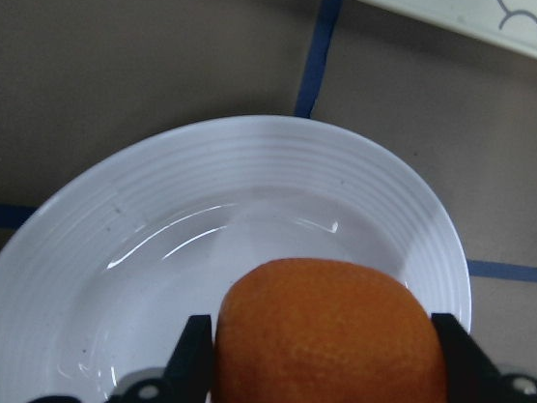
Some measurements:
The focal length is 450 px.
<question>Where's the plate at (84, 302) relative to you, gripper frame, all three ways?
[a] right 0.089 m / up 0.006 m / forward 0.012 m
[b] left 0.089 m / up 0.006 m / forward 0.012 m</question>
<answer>[b] left 0.089 m / up 0.006 m / forward 0.012 m</answer>
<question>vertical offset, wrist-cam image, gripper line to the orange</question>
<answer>up 0.016 m</answer>
